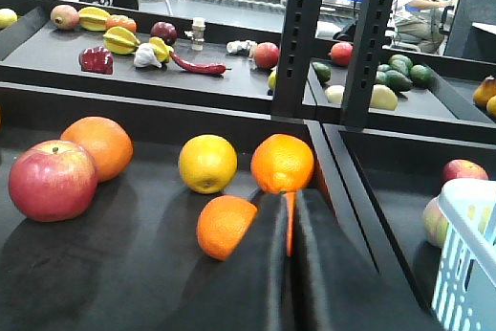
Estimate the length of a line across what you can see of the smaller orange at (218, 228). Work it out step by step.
Physical size ≈ 7.2 cm
Edges: (203, 252), (240, 197)
Size in the image = √((240 − 203)² + (252 − 197)²) = 66 px
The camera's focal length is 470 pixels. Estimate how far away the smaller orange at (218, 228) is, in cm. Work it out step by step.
Depth = focal length × physical size / size in the image = 470 × 7.2 / 66 = 51.3 cm
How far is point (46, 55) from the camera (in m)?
1.167
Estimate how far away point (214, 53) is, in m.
1.471
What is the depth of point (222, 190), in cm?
69.9
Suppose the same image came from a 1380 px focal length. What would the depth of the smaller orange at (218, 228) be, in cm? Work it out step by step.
Depth = focal length × physical size / size in the image = 1380 × 7.2 / 66 = 150.5 cm
